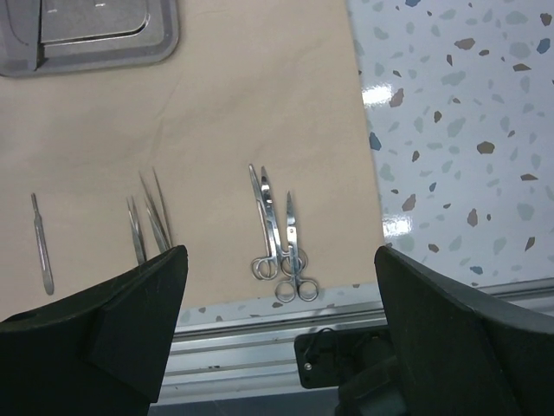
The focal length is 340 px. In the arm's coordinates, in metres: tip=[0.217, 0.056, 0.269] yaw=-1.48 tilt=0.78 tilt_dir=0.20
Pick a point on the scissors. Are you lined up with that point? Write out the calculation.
Scissors: at (300, 286)
Going straight down, the gripper lands at: (305, 205)
Offset right in the picture ≈ -0.005 m
Offset up in the picture ≈ -0.100 m
Picture right, in the arm's axes = (cos(yaw), sin(yaw)) = (cos(-1.48), sin(-1.48)) = (0.091, -0.996)
Picture up, in the arm's axes = (-sin(yaw), cos(yaw)) = (0.996, 0.091)
Move = offset right × picture right + offset up × picture up = -0.005 × (0.091, -0.996) + (-0.100) × (0.996, 0.091) = (-0.100, -0.004) m
Goal = tip + move = (0.217, 0.056) + (-0.100, -0.004) = (0.117, 0.052) m
Distance to move = √((-0.100)² + (-0.004)²) = 0.100 m
Lined up (within 0.02 m)? 0.100 ≥ 0.02, so no
